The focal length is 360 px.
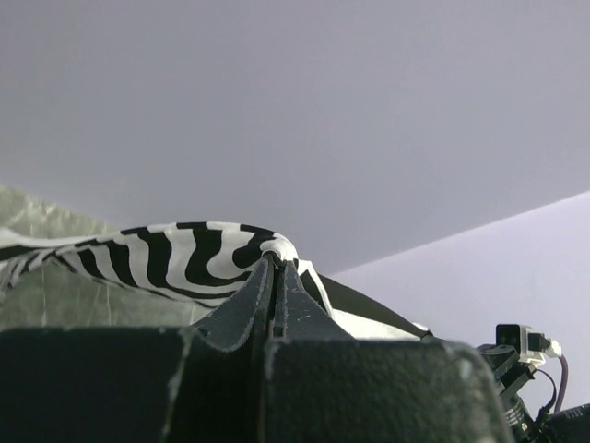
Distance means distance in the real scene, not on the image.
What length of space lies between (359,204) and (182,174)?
34.0 cm

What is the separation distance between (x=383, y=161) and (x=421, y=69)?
17.7cm

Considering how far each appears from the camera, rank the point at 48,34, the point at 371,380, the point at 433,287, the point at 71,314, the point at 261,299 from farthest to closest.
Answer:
1. the point at 433,287
2. the point at 71,314
3. the point at 48,34
4. the point at 261,299
5. the point at 371,380

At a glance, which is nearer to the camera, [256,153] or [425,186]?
[256,153]

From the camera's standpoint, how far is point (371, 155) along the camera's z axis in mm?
577

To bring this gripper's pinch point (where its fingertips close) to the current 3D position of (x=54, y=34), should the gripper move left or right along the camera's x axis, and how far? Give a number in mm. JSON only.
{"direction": "left", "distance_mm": 222}

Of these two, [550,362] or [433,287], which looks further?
[433,287]

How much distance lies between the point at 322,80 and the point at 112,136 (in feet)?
0.91

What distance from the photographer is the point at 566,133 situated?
596mm

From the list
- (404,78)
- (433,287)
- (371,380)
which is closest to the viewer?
(371,380)

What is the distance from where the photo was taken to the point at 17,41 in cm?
34.1

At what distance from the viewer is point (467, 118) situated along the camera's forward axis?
53.0cm

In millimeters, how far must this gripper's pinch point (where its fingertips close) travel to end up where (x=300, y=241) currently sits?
667

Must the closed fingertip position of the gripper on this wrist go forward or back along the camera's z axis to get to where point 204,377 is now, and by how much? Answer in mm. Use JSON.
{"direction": "back", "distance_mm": 106}

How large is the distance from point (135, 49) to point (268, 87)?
14.8cm

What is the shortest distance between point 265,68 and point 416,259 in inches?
26.92

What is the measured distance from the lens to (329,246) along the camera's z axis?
866mm

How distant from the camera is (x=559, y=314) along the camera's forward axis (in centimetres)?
73.7

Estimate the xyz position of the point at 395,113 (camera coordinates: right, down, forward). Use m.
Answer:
(0.141, -0.154, 0.500)

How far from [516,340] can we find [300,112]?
16.33 inches

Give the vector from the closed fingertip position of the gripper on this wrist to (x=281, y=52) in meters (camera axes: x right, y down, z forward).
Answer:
(-0.007, -0.204, 0.241)

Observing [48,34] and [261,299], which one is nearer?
[261,299]

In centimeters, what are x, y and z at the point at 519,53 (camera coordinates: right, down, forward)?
(27.7, -20.9, 43.7)

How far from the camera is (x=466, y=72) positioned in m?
0.45

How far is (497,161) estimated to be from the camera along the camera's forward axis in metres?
0.64

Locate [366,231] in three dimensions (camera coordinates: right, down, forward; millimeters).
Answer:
(164, 16, 816)

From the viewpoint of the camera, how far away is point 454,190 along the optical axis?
0.71 m
